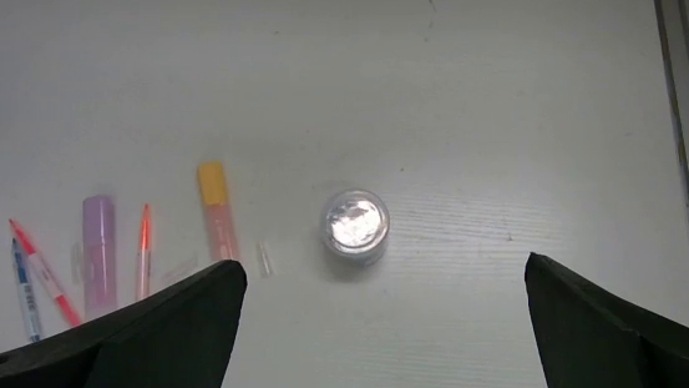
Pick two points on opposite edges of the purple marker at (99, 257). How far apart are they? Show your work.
Actual span ≈ 2.8 cm
Opposite edges: (83, 258), (114, 257)
Span in pixels = √((114 - 83)² + (258 - 257)²) = 31 px
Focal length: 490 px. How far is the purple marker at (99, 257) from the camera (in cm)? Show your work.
Depth = focal length × actual span / span in pixels = 490 × 2.8 / 31 = 44.3 cm
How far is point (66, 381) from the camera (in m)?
0.071
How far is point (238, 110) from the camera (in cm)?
49.4
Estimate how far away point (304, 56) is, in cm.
51.8
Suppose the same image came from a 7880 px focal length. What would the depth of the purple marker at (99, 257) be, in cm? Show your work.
Depth = focal length × actual span / span in pixels = 7880 × 2.8 / 31 = 711.7 cm
